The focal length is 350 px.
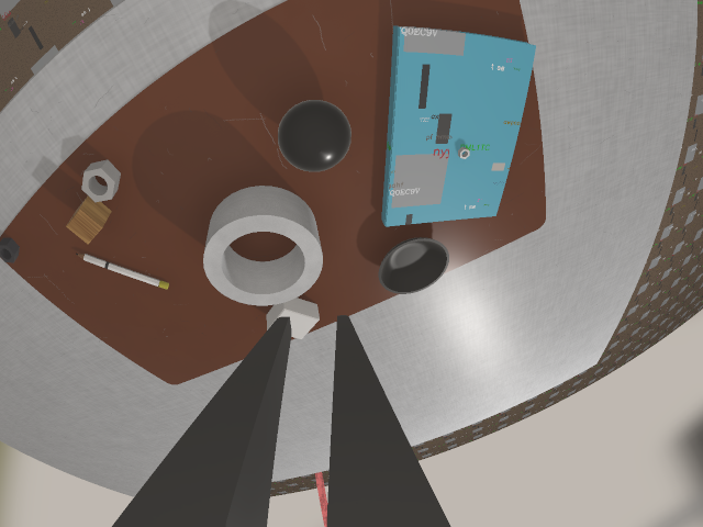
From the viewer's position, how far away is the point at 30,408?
1.656 ft

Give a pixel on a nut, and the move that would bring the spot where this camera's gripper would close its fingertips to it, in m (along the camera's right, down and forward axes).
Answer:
(465, 155), offset (0.116, -0.116, 0.220)

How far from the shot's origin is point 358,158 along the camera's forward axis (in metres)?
0.311

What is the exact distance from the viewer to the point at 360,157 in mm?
310

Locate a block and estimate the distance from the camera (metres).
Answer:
(299, 315), 0.400 metres

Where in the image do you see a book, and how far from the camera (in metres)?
(448, 116), 0.282 metres

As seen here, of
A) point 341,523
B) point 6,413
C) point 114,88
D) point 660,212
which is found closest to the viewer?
point 341,523

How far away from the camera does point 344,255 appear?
386 mm

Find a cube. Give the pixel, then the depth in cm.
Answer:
(89, 220), 25.7 cm

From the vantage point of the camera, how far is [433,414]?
79.2 cm

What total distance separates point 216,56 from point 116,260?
0.784 feet

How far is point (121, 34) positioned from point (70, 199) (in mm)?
167

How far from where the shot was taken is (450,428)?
3.004ft

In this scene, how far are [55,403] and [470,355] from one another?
2.735 ft

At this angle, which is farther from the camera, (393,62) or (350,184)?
(350,184)

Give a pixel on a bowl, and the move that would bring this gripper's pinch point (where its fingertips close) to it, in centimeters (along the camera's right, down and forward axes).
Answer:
[413,266], offset (8.3, -1.2, 32.5)

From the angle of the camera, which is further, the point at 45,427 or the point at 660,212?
the point at 45,427

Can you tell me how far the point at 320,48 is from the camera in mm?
237

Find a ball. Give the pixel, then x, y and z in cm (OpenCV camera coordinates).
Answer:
[314,135], at (-2.5, -8.8, 23.2)

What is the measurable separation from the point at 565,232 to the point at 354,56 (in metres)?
0.376

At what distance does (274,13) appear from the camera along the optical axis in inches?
8.32

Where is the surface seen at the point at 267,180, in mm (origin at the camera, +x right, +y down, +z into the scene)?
(-76, -75, 307)

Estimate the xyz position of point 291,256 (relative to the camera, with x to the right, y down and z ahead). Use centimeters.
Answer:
(-6.2, -0.7, 36.2)
